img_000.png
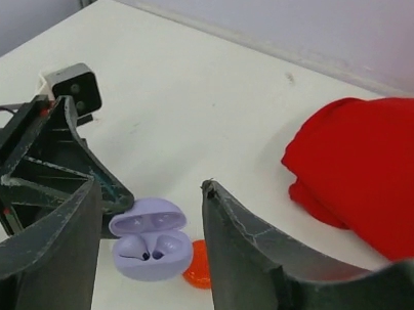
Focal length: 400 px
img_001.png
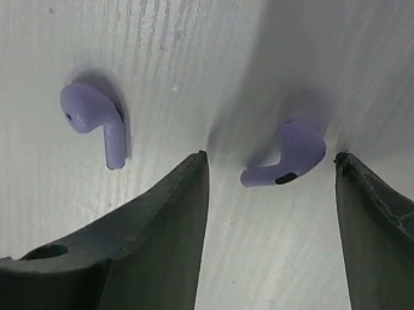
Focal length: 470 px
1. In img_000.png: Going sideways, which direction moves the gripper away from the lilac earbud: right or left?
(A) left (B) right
B
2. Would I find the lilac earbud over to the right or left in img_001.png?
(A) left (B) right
A
